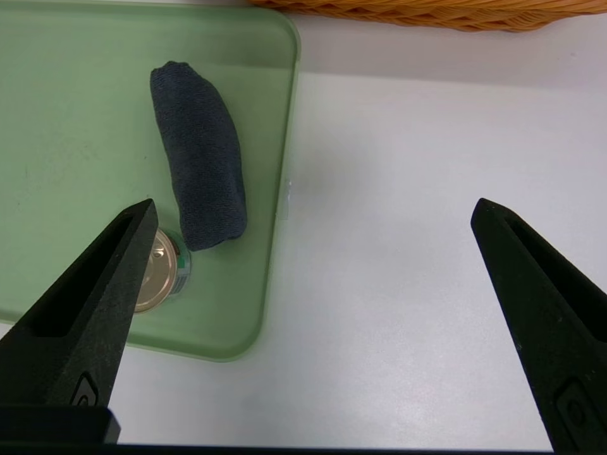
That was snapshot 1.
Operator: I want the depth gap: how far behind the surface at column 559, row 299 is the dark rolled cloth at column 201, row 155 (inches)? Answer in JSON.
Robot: {"estimate_in": 7.3}
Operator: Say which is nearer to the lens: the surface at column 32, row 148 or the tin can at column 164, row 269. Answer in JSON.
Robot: {"estimate": "tin can at column 164, row 269"}
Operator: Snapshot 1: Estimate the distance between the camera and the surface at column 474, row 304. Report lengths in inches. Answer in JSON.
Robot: {"estimate_in": 11.7}
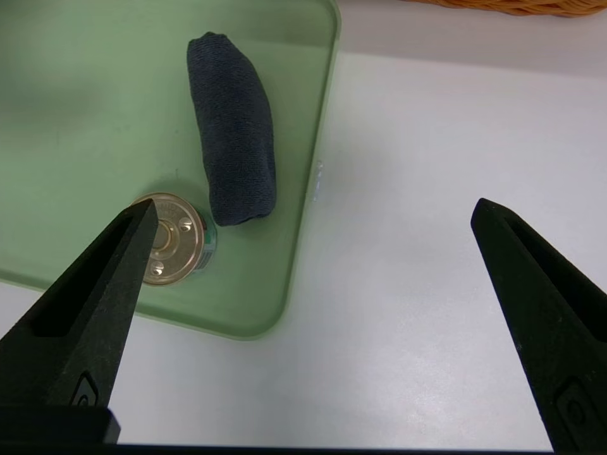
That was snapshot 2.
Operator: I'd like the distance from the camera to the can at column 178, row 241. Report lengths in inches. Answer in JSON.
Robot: {"estimate_in": 11.0}
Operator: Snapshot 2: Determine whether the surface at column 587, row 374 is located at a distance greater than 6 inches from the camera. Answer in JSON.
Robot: {"estimate": false}
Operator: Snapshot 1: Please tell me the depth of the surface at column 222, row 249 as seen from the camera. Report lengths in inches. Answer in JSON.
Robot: {"estimate_in": 12.3}
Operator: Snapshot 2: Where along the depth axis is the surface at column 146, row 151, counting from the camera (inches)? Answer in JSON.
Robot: {"estimate_in": 12.7}
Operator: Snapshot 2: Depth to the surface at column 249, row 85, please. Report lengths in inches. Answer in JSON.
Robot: {"estimate_in": 10.7}
